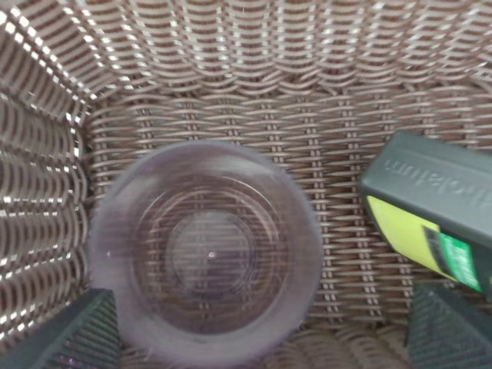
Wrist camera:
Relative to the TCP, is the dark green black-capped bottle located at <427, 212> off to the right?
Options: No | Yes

Yes

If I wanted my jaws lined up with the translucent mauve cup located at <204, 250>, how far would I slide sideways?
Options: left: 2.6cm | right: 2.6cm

left: 2.6cm

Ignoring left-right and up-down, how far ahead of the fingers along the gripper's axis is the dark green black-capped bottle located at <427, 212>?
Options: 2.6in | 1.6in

2.6in

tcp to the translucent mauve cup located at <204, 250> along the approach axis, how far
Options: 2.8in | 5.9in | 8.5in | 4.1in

4.1in

